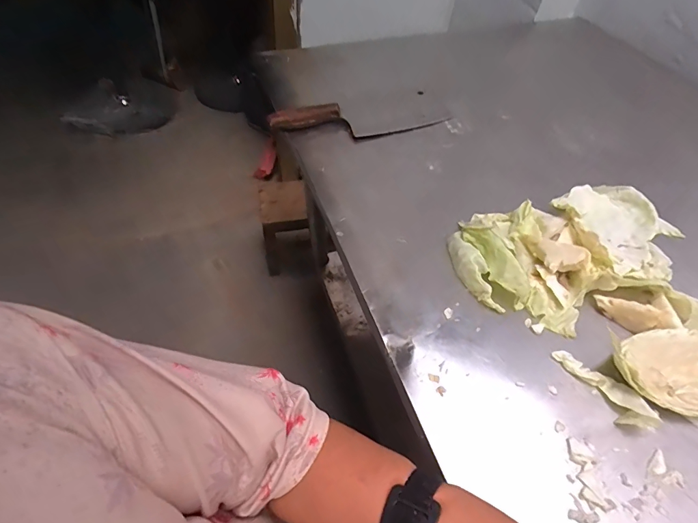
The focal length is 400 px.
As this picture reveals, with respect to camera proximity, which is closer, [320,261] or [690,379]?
[690,379]

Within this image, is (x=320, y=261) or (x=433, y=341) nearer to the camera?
(x=433, y=341)

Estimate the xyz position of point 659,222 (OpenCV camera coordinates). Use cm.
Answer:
(40.7, -5.1, 52.7)

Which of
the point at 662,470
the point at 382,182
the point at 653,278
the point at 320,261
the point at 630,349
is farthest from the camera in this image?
the point at 320,261

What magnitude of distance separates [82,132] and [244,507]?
2.23 m

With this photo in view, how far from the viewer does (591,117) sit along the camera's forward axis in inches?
28.32

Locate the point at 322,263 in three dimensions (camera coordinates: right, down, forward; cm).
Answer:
(-8.5, 0.7, 126.2)

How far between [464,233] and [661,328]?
8.76 inches

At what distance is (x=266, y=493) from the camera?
290 millimetres

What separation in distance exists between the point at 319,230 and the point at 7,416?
1.06 meters

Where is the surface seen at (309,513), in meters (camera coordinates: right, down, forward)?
(-0.029, 0.186, 0.296)

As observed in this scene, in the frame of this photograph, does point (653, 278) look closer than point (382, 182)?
Yes

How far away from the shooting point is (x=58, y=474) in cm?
15.5

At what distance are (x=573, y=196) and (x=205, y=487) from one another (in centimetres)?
53.8

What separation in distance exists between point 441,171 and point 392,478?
436 mm

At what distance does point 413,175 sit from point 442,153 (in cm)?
7.3

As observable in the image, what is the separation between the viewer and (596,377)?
0.38 metres

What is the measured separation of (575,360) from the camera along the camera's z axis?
39.6 cm

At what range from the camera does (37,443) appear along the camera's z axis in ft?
0.51

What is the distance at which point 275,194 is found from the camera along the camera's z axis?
53.75 inches

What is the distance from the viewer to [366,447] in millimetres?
308

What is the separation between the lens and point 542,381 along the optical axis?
0.38 meters

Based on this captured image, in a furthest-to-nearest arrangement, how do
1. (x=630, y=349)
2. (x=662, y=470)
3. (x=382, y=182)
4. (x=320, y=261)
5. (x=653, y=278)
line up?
(x=320, y=261) → (x=382, y=182) → (x=653, y=278) → (x=630, y=349) → (x=662, y=470)
